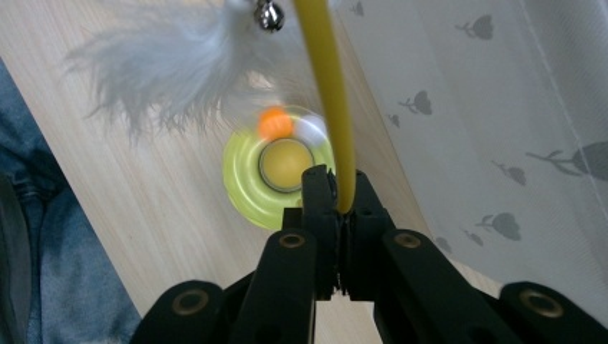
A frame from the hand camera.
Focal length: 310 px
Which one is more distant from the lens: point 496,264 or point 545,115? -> Point 496,264
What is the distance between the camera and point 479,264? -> 10.0 inches
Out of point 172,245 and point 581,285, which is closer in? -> Point 581,285
